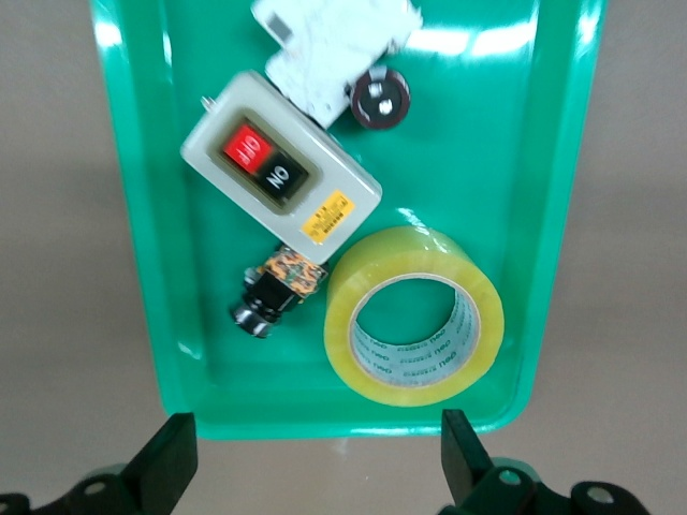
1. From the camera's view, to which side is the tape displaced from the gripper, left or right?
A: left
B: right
B
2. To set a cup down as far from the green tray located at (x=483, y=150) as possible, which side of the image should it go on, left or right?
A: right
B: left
B
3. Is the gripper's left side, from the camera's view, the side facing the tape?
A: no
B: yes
A
